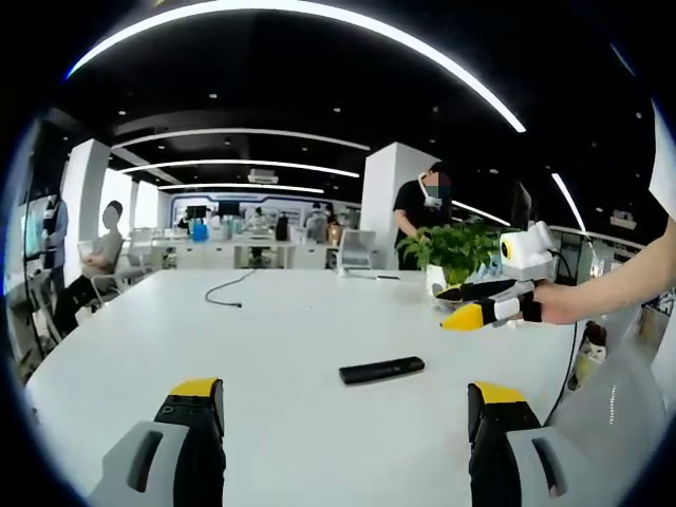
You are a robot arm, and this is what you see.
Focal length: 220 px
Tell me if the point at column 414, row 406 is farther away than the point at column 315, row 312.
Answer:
No.
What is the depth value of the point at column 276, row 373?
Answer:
About 12.5 inches.
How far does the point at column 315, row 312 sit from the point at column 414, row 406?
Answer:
About 15.4 inches.
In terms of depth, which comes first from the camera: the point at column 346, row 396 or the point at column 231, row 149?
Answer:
The point at column 346, row 396.
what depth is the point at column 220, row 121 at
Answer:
About 92.3 inches.
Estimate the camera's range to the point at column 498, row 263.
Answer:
About 26.3 inches.
